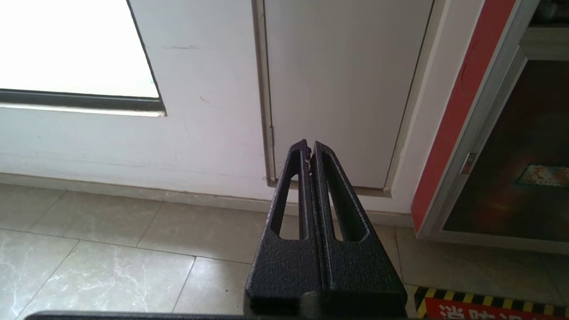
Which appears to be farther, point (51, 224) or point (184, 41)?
point (51, 224)

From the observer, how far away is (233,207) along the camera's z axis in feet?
5.13

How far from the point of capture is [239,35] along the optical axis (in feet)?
3.24

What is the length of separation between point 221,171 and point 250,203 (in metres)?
0.24

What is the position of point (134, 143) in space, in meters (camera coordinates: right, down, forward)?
(-0.709, -0.080, 1.396)

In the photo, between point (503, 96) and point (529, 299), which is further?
point (529, 299)

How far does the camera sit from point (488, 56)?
778mm

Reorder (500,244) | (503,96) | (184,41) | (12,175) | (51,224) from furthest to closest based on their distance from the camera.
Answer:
(12,175) > (51,224) > (500,244) > (184,41) > (503,96)

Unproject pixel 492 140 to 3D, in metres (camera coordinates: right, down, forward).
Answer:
(0.616, -0.057, 0.885)

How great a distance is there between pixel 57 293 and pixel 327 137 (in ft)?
4.50

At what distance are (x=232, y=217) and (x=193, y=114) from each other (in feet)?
1.90

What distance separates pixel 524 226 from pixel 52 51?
197.5 cm

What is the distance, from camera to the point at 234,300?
4.001ft

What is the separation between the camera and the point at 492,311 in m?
1.14

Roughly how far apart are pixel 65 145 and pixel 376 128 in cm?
150.8

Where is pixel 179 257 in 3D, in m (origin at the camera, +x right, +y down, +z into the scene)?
(-0.494, 0.453, 1.380)

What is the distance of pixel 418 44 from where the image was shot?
0.95 metres

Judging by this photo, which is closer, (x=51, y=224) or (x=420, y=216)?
(x=420, y=216)

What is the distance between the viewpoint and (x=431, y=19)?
89.8cm

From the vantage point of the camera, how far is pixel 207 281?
1.29 m

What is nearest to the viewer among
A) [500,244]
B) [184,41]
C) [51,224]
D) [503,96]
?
[503,96]

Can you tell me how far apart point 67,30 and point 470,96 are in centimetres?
144.7

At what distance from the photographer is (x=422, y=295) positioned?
1200 millimetres
